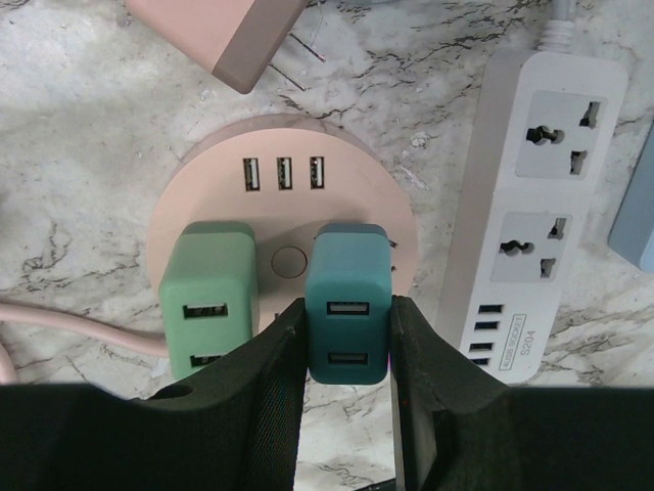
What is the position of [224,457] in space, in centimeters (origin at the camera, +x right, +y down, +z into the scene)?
(-1.2, 2.6, 5.4)

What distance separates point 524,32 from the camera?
181 millimetres

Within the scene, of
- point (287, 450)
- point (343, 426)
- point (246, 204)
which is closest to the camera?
point (287, 450)

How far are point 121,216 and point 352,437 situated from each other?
17.8 cm

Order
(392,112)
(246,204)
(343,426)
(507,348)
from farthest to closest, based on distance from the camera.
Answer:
(343,426), (507,348), (392,112), (246,204)

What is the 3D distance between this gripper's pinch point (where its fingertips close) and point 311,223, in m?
0.042

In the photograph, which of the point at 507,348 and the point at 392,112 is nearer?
the point at 392,112

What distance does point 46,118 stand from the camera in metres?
0.178

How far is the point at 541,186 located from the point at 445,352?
118 mm

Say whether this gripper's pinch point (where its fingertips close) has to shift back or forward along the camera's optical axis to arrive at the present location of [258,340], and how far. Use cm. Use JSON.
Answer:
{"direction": "back", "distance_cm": 4.5}

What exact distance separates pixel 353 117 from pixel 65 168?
117mm

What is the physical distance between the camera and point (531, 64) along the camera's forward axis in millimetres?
158

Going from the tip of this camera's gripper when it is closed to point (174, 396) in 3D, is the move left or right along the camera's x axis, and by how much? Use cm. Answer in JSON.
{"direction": "left", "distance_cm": 3.3}

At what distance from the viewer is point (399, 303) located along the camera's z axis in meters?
0.132

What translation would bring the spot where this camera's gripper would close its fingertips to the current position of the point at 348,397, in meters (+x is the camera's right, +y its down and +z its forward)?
(0.005, 0.067, 0.104)

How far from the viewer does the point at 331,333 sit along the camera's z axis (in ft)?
0.427

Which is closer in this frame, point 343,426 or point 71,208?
point 71,208

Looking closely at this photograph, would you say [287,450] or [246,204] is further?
[246,204]

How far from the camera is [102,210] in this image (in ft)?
0.637

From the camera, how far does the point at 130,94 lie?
0.178 meters

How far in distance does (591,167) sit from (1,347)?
0.873ft

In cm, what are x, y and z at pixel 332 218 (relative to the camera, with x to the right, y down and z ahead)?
(0.3, -1.1, 17.6)

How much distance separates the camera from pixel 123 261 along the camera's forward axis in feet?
0.671

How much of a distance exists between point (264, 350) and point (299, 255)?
0.085m

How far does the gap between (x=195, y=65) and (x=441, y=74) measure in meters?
0.100

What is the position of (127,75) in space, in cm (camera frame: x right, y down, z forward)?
(-7.4, -6.4, 17.5)

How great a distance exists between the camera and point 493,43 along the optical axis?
0.182 meters
